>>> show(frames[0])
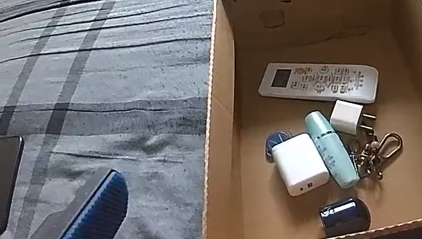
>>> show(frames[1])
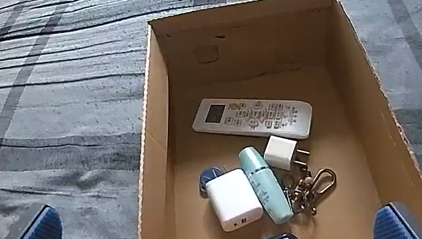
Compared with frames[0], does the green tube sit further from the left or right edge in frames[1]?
right
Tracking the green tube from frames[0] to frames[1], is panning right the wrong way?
yes
